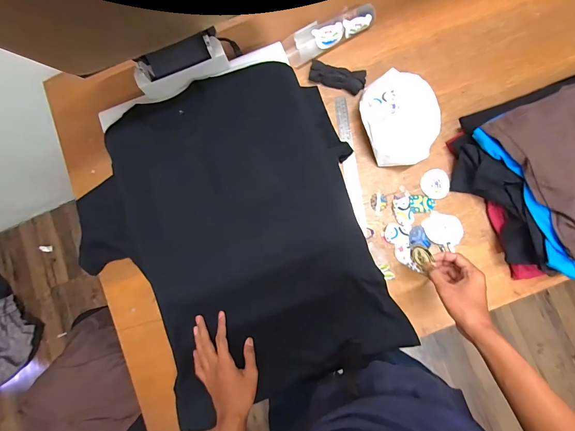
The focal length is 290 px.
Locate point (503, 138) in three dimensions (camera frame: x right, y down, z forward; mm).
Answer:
(403, -144, 540)

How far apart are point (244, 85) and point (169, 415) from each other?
0.722 metres

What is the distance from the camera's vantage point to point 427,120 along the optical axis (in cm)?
62.1

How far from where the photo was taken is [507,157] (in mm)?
547

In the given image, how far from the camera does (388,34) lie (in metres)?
0.677

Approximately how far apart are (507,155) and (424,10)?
0.386 m

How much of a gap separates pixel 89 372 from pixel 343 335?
30.88 inches

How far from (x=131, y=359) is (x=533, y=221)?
0.864 m

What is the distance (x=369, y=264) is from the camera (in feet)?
1.907

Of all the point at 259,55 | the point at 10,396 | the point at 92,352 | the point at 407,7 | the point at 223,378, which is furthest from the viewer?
the point at 10,396

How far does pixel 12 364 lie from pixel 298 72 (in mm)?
1885

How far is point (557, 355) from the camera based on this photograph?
1296mm

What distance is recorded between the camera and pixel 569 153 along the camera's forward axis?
507 millimetres

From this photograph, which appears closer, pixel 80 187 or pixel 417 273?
pixel 417 273

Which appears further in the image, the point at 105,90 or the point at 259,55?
the point at 105,90

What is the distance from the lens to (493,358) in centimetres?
40.8

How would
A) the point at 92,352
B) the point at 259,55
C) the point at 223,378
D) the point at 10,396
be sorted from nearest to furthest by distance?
the point at 223,378 < the point at 259,55 < the point at 92,352 < the point at 10,396

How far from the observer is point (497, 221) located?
61.1cm

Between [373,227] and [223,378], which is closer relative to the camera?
[223,378]

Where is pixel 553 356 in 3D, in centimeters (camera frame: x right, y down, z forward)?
(119.1, 63.4, 129.9)

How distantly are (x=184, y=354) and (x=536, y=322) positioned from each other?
153.3cm

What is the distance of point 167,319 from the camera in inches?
22.36

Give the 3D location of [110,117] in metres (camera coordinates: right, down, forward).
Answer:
(-0.379, -0.211, 0.620)
